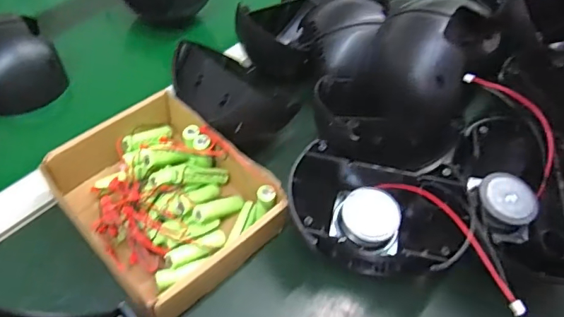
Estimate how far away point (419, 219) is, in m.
0.331
